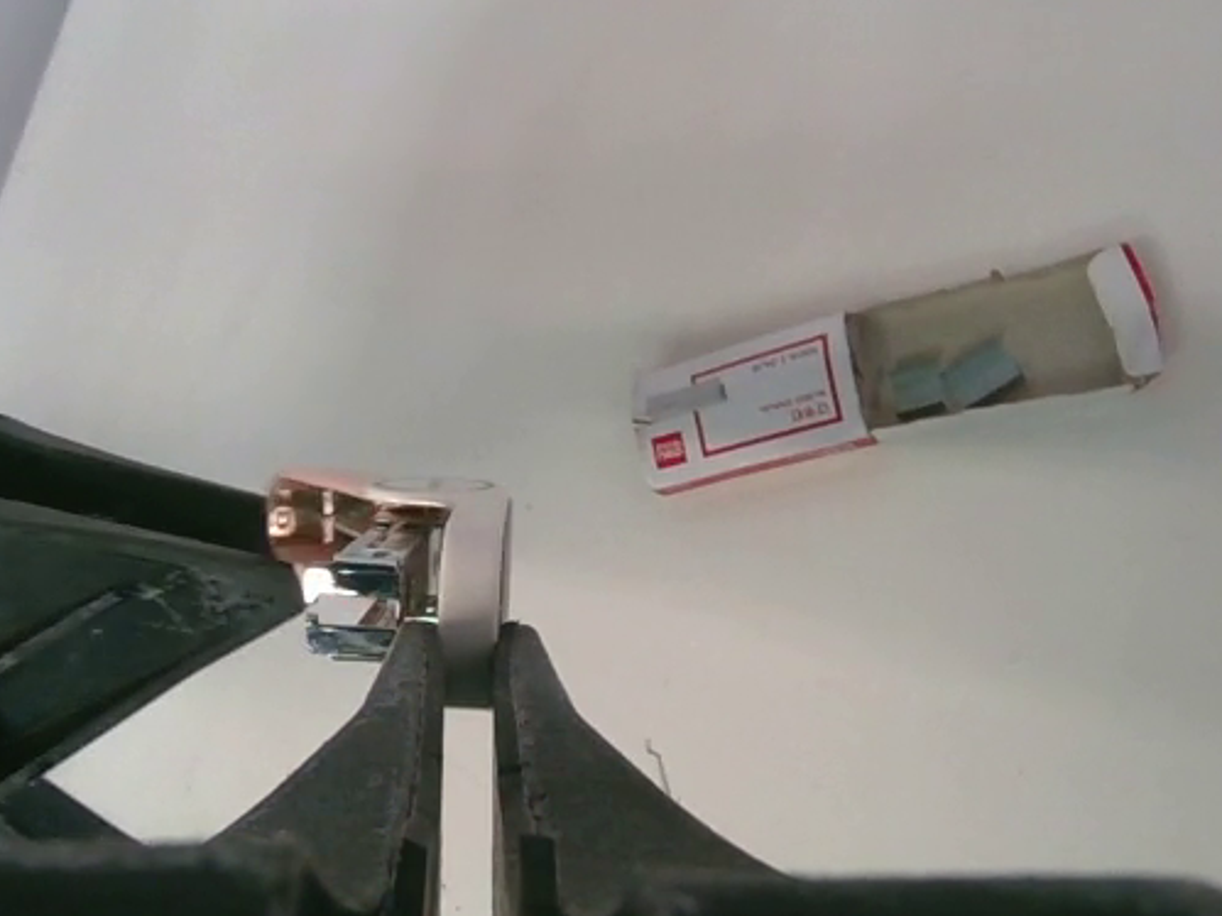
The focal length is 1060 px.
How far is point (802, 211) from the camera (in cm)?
32.8
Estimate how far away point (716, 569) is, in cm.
31.5
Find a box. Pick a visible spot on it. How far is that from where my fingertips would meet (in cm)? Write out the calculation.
Where the fingertips would meet: at (471, 644), depth ≈ 14.9 cm
Box: at (782, 400), depth ≈ 29.9 cm
Ahead = object depth - fingertip depth = 29.9 - 14.9 = 15.0 cm
Right of the fingertips ≈ 8.6 cm
Down from the fingertips ≈ -5.2 cm
Straight-line distance = sqrt(ahead^2 + right^2 + down^2) = sqrt(15.0^2 + 8.6^2 + (-5.2)^2) = 18.1 cm
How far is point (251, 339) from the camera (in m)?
0.49
